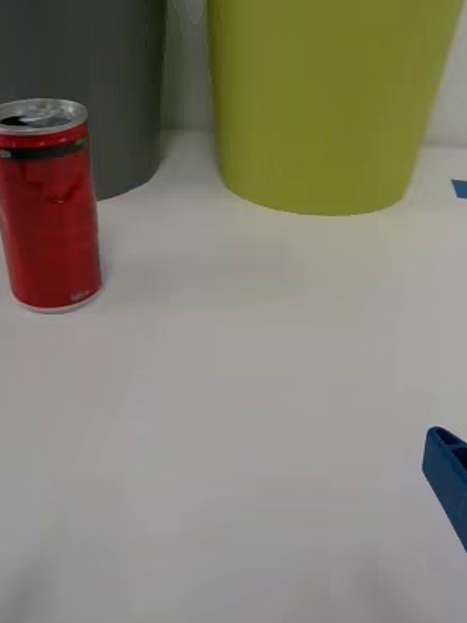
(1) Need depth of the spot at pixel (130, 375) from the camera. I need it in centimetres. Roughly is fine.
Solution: approximately 29 cm
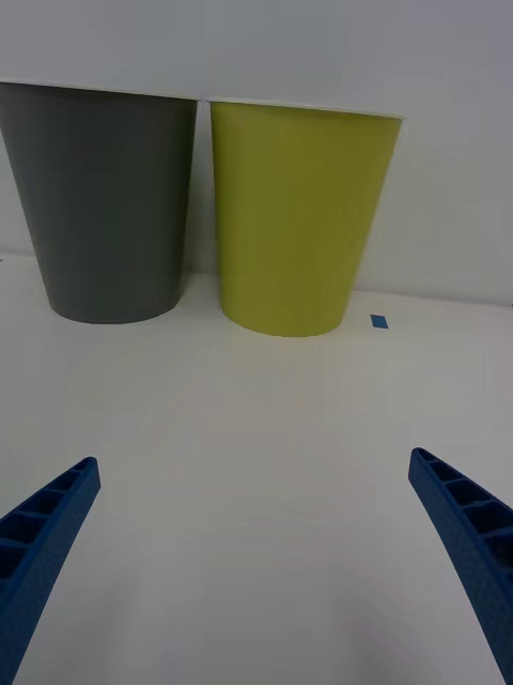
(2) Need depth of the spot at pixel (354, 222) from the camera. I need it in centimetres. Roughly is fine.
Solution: approximately 42 cm
